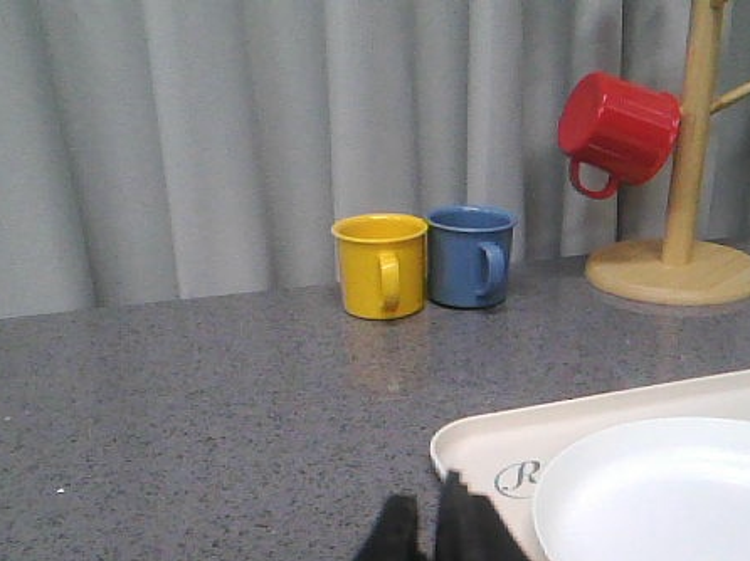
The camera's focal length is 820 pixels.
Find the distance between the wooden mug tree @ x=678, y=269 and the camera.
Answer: About 0.710 m from the camera.
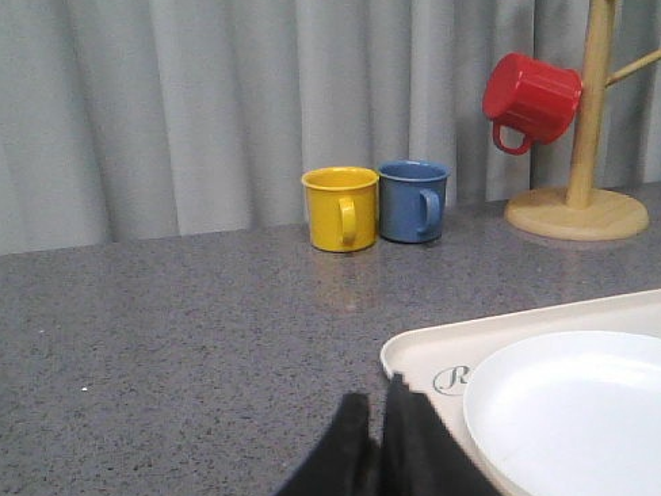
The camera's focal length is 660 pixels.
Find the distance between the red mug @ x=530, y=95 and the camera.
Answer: About 0.620 m from the camera.
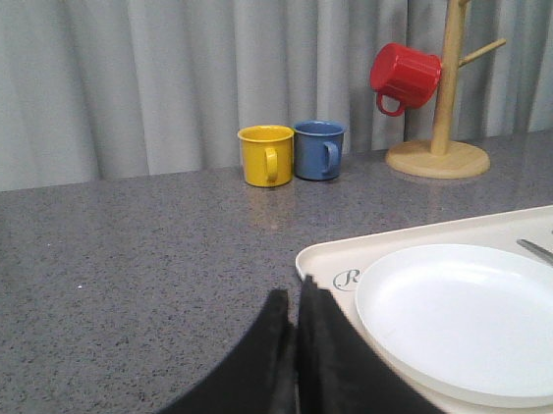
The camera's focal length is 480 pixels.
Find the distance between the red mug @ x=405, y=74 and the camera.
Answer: About 0.620 m from the camera.
